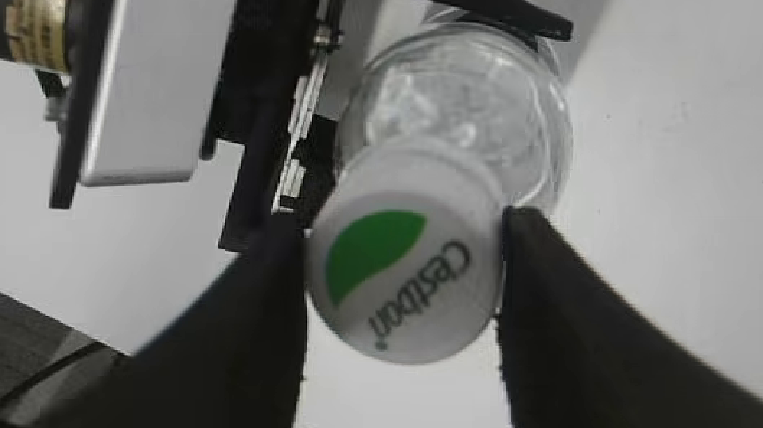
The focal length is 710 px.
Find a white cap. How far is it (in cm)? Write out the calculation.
Location: (404, 260)
Edges: (307, 248), (499, 252)
Span in pixels = √((499 - 307)² + (252 - 248)²) = 192 px
True span ≈ 3.0 cm
Distance = focal length · true span / span in pixels = 710 · 3.0 / 192 = 11.1 cm
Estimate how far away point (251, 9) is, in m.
0.191
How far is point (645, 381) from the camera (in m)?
0.071
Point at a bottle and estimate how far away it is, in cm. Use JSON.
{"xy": [430, 214], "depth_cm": 10.6}
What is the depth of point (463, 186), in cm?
11.1
